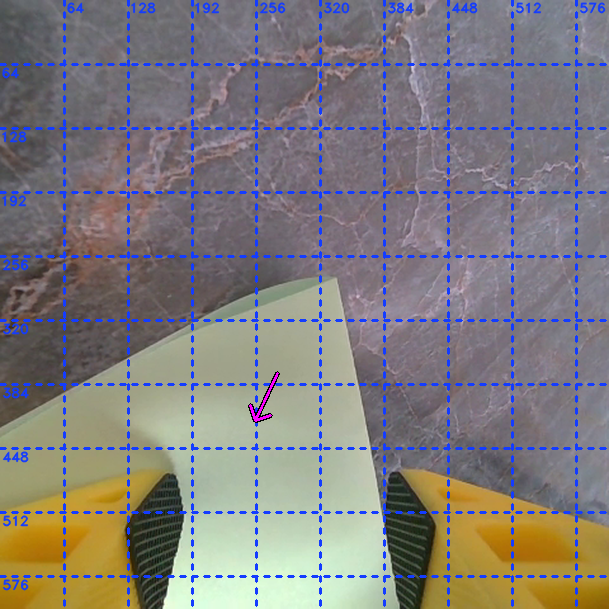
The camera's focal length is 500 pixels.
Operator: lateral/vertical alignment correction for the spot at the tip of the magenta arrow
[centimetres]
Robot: left: 0.5 cm and up: 1.0 cm
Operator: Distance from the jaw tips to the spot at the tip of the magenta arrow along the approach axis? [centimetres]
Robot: 0.8 cm
